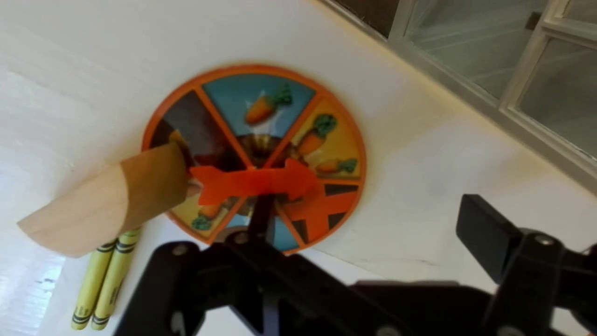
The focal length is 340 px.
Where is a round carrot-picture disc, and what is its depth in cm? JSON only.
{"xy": [249, 117], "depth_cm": 13.9}
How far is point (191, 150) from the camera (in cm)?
14.5
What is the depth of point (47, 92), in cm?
12.8
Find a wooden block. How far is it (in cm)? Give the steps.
Position in the image: (140, 187)
Endpoints: (93, 177), (124, 231)
Size in pixels = √((124 − 93)² + (231 − 177)²) = 62 px
Real size ≈ 2.4 cm
Depth = focal length × real size ÷ size in pixels = 340 × 2.4 ÷ 62 = 13.2 cm
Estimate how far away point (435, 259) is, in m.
0.193
